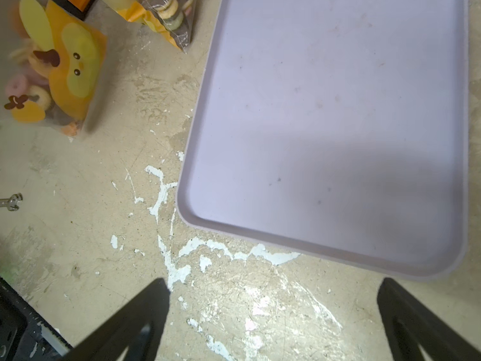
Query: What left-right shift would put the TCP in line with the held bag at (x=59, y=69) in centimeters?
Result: Left by 28.7 centimeters.
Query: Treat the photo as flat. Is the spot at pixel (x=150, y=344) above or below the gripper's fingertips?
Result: Below.
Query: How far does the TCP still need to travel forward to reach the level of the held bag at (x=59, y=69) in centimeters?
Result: Around 24.7 centimeters.
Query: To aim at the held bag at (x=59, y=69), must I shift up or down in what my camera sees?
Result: Up.
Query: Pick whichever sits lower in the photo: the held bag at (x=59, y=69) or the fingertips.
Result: The fingertips.
